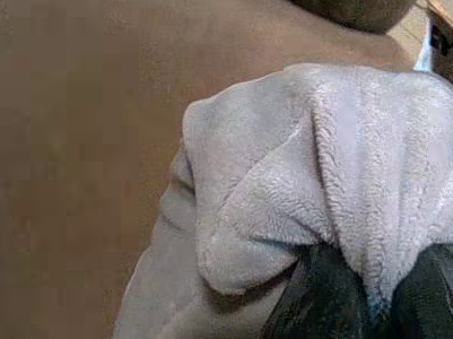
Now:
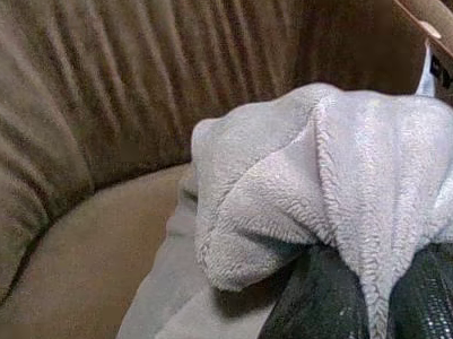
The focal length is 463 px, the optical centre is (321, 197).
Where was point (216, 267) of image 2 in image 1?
moved
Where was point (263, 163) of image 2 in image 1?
moved
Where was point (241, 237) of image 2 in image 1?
moved
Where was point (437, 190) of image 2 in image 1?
moved
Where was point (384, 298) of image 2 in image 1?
moved
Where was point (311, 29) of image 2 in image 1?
out of view
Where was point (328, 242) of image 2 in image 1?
moved
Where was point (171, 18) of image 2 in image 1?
out of view
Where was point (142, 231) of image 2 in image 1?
out of view
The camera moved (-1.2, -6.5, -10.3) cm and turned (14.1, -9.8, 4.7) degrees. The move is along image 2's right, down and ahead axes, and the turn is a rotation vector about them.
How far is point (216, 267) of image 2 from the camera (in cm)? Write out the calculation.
In image 1: it moved, so can't triangulate
Depth by eye ≈ 9.5 cm
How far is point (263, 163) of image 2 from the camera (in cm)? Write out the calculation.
In image 1: it moved, so can't triangulate
Depth by eye ≈ 9.2 cm
